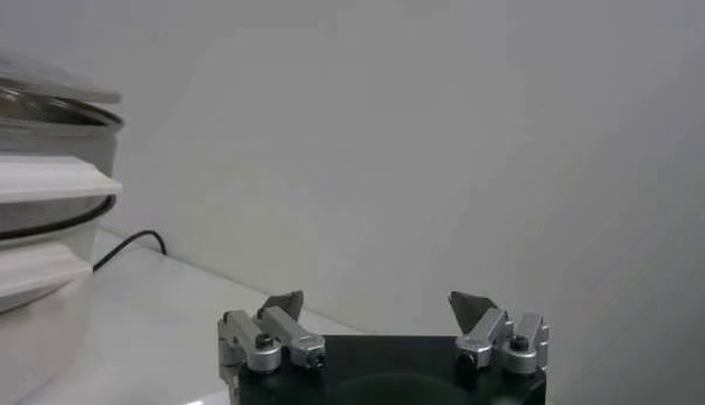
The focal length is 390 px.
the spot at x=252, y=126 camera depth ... 22.2in
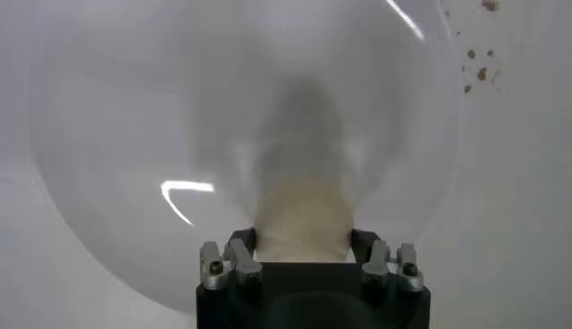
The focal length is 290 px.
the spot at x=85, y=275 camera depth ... 9.6in
